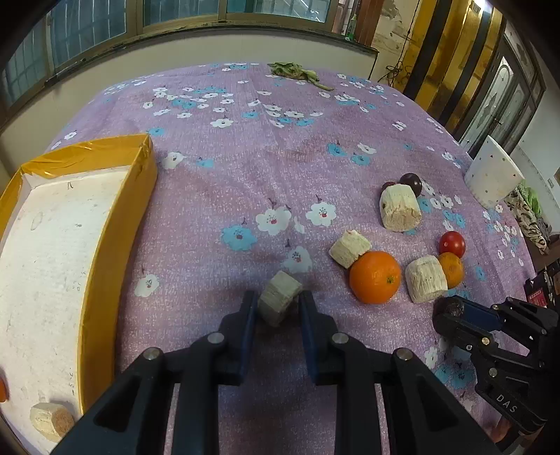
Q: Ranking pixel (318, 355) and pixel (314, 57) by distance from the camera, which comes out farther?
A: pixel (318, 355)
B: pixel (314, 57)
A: B: pixel (314, 57)
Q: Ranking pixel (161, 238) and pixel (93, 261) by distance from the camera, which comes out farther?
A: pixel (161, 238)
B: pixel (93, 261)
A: A: pixel (161, 238)
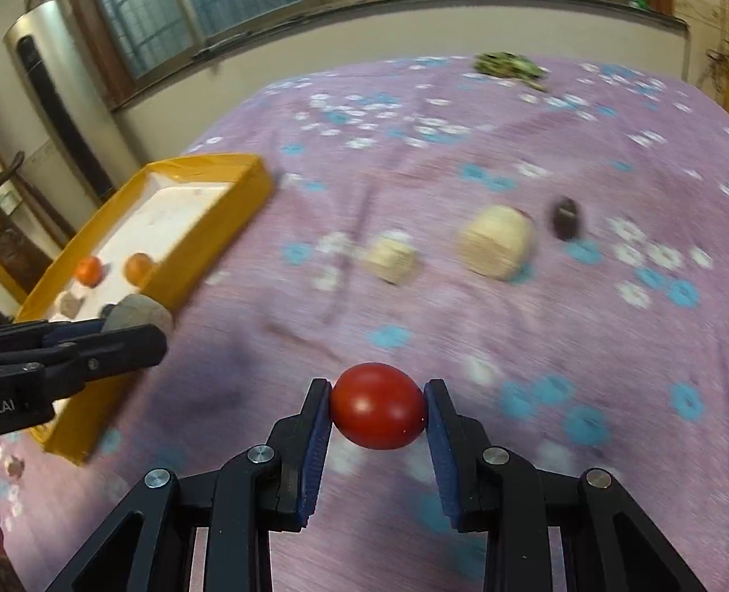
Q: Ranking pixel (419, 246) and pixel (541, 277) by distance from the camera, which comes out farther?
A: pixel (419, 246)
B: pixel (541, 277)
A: A: pixel (419, 246)
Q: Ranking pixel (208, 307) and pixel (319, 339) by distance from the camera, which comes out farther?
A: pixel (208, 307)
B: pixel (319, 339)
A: A: pixel (208, 307)
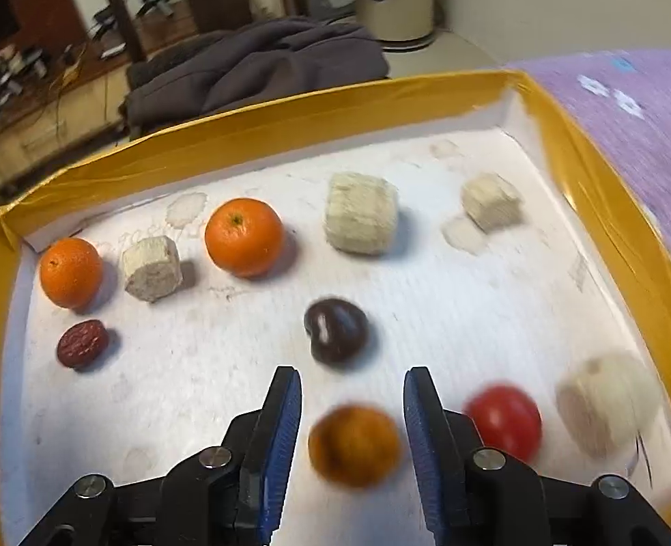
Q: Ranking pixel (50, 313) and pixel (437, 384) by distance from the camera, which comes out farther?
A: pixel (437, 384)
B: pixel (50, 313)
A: B: pixel (50, 313)
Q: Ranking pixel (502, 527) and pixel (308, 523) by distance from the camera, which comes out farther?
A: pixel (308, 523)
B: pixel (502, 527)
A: A: pixel (308, 523)
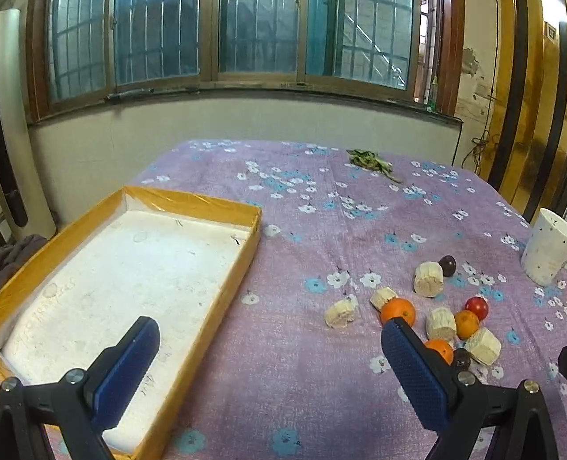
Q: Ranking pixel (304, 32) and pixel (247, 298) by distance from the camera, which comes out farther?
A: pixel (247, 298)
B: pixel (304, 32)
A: B: pixel (304, 32)
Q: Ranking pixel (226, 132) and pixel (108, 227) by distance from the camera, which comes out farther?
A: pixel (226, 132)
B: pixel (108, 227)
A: A: pixel (226, 132)
